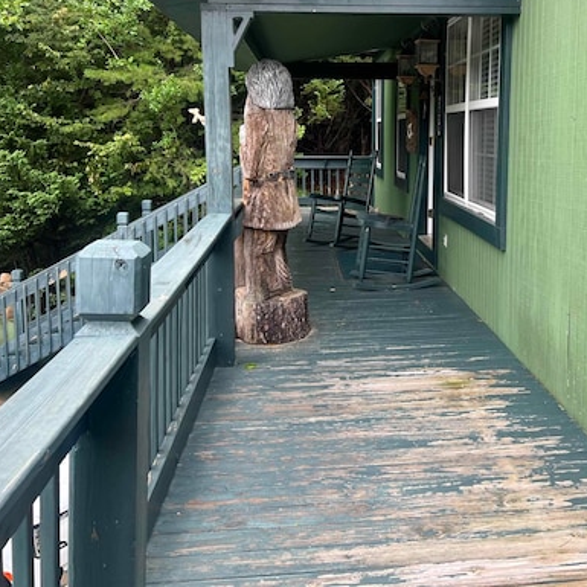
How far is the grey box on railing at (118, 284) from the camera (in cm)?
147.2
